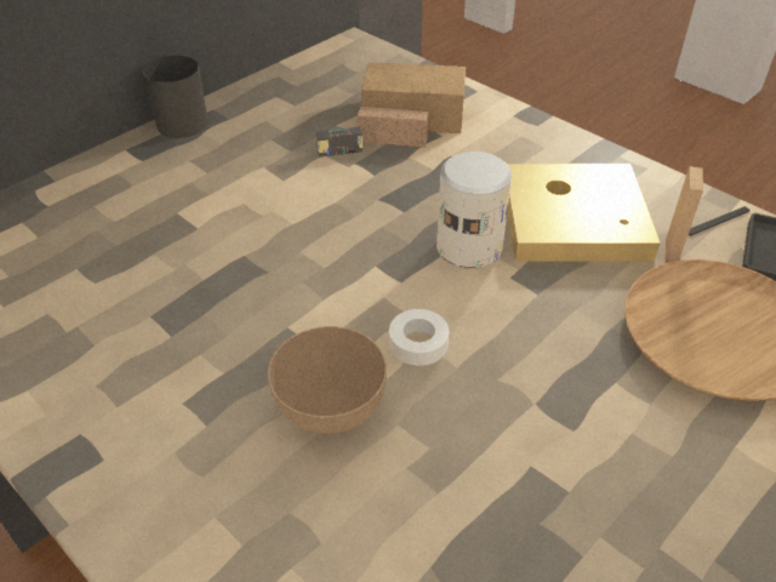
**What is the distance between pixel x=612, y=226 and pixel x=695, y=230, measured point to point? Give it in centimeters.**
10.9 centimeters.

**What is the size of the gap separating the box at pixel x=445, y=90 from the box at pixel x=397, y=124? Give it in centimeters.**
1.0 centimeters.

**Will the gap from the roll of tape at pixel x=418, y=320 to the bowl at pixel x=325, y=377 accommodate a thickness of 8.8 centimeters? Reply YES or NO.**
NO.

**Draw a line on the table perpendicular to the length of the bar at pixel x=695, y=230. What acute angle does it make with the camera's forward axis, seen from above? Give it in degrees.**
28 deg.

